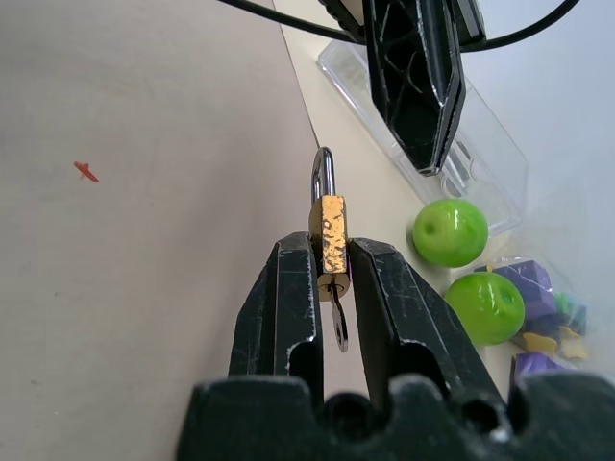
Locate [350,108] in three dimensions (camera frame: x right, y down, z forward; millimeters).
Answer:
(54, -148, 461)

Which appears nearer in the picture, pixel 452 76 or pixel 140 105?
pixel 452 76

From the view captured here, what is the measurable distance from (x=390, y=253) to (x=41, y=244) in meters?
0.173

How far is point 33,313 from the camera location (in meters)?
0.163

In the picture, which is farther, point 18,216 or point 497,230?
point 497,230

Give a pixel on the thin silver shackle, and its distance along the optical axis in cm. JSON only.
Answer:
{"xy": [323, 178], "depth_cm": 11.3}

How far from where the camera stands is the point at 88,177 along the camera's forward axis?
208mm

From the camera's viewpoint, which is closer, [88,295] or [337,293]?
[337,293]

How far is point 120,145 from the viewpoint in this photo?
9.10 inches

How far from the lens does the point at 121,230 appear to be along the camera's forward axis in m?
0.206

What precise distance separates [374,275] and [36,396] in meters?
0.158

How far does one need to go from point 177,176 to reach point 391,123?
7.04 inches

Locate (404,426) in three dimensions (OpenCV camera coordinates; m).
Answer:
(0.013, 0.026, 0.048)

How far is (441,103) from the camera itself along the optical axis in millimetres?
98

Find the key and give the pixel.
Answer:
(339, 316)

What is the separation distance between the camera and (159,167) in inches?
9.56

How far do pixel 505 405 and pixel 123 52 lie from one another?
31.0 cm

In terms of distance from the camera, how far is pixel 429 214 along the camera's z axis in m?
0.389

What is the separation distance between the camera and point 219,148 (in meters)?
0.287

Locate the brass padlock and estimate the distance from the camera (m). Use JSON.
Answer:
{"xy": [332, 230], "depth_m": 0.097}
